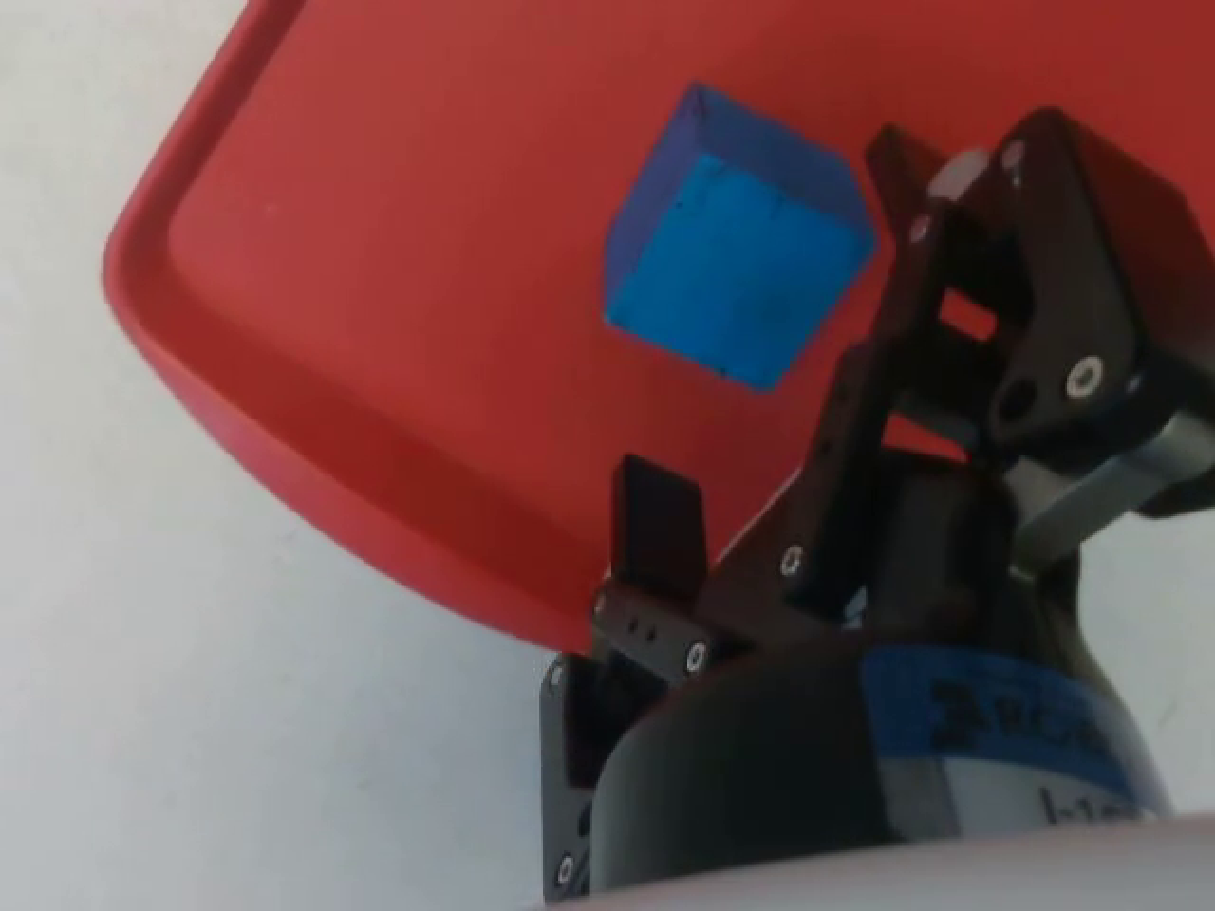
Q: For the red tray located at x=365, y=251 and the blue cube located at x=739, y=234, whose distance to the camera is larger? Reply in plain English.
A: Seen from the camera, of the red tray located at x=365, y=251 and the blue cube located at x=739, y=234 the further one is the red tray.
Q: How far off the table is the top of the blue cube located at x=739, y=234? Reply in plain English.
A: Measured up from the table, the highest point of the blue cube located at x=739, y=234 is at 5.2cm.
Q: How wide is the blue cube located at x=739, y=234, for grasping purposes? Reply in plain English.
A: In reality, the blue cube located at x=739, y=234 is 6.2cm wide.
